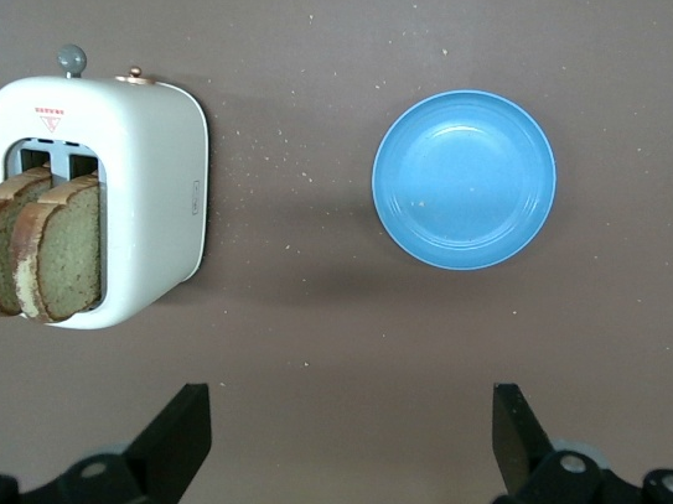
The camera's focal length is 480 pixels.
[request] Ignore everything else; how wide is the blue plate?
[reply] 0.198 m.
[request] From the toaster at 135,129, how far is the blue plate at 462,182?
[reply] 0.331 m.
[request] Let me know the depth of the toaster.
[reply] 0.406 m.
